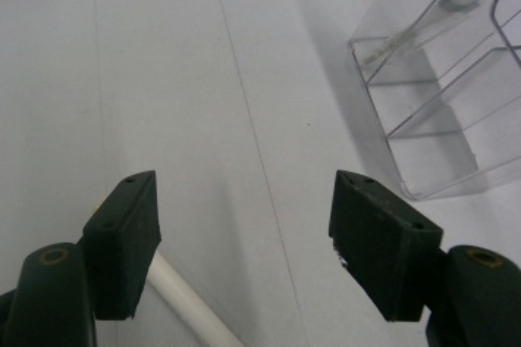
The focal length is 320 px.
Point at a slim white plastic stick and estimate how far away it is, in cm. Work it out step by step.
Pixel: (200, 319)
Edge pixels: (184, 319), (203, 301)
Apparent size = √((203 - 184)² + (319 - 301)²) = 26 px
Real size ≈ 1.2 cm
Distance from the camera = focal length × real size / apparent size = 320 × 1.2 / 26 = 14.8 cm
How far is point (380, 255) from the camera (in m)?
0.078
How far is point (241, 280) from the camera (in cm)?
16.7
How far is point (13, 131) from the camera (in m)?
0.186
